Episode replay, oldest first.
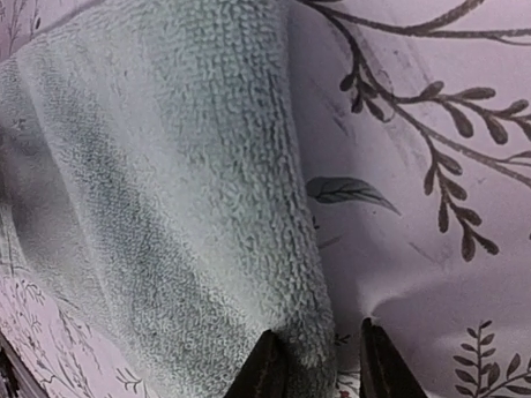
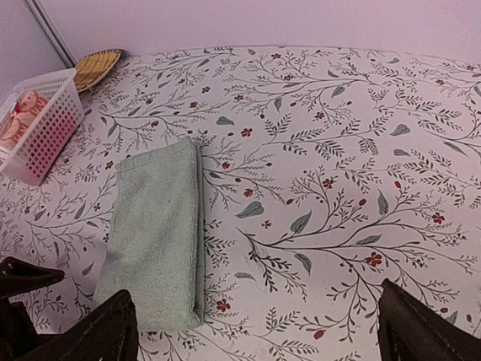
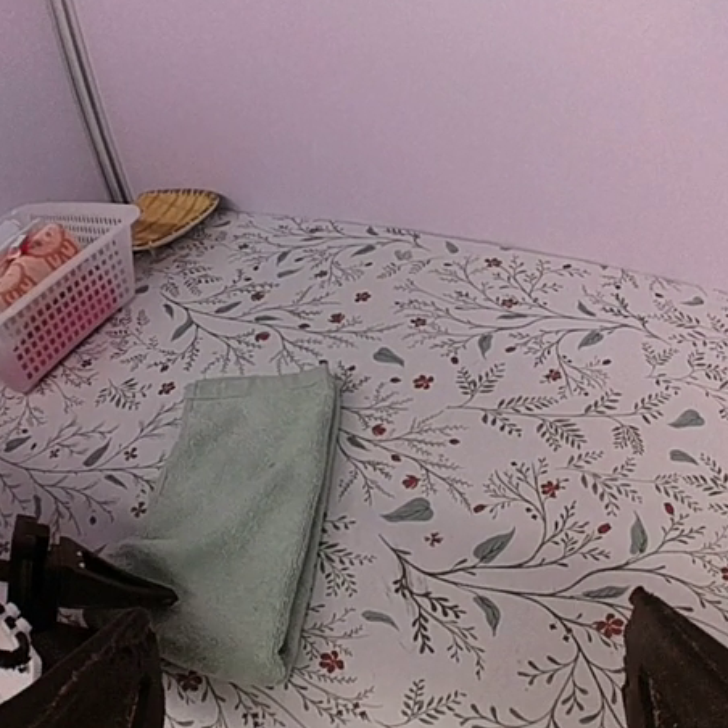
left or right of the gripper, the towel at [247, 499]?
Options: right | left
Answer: left
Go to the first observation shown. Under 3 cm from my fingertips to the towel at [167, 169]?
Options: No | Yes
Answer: No
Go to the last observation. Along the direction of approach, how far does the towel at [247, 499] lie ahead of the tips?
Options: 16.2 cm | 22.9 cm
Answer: 22.9 cm
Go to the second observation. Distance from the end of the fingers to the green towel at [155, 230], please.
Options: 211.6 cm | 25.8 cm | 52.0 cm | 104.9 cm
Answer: 25.8 cm
